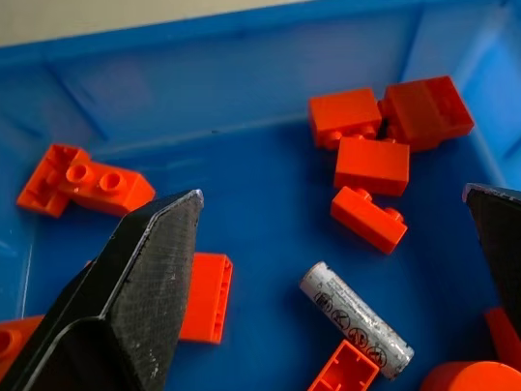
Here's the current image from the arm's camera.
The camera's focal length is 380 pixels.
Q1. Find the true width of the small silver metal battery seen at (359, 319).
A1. about 0.5 in

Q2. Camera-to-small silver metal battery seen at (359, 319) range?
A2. about 5.5 in

